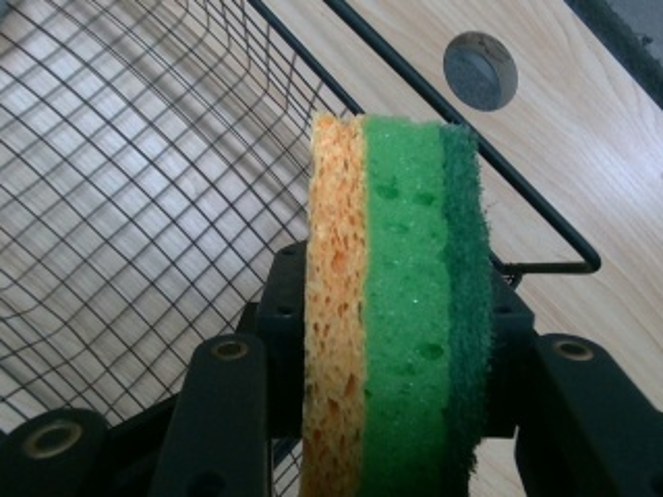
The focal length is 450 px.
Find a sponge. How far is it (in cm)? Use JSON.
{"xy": [396, 290], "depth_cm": 6.6}
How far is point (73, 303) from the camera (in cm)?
19.3
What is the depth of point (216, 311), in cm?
20.7
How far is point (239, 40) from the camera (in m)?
0.227
